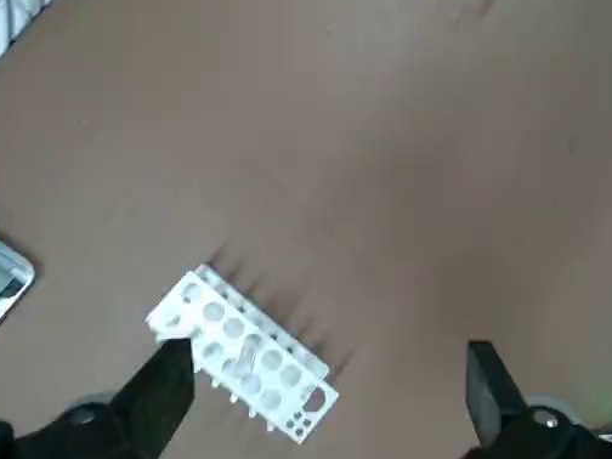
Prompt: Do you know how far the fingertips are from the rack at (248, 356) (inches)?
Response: It measures 16.1in.

